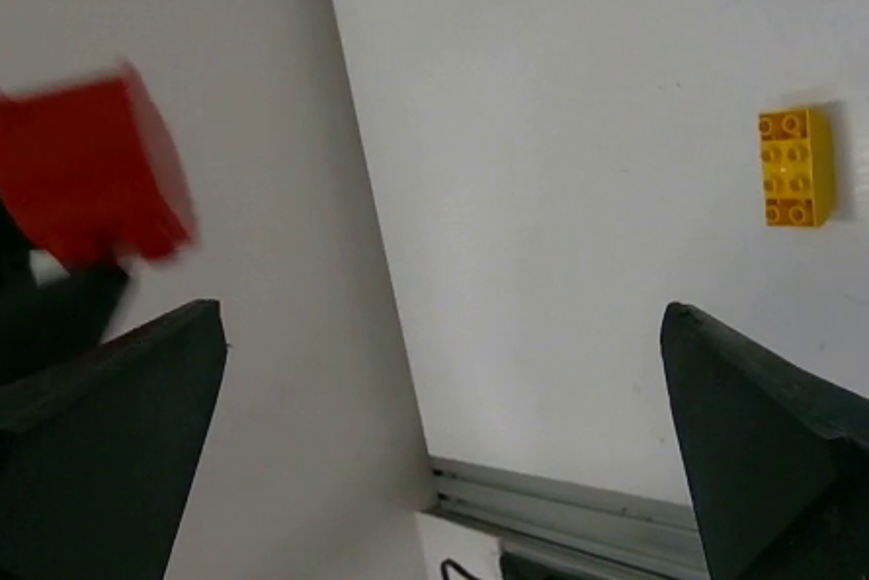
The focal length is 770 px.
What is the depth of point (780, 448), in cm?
9.3
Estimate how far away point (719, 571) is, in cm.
11.6
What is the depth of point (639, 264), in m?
0.543
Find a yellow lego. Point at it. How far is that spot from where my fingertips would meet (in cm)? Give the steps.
Where the fingertips would meet: at (440, 319), depth ≈ 14.9 cm
Yellow lego: at (797, 153), depth ≈ 40.2 cm
Ahead = object depth − fingertip depth = 40.2 − 14.9 = 25.3 cm
Right of the fingertips ≈ 17.8 cm
Down from the fingertips ≈ -5.5 cm
Distance = √(ahead² + right² + down²) = √(25.3² + 17.8² + (-5.5)²) = 31.4 cm
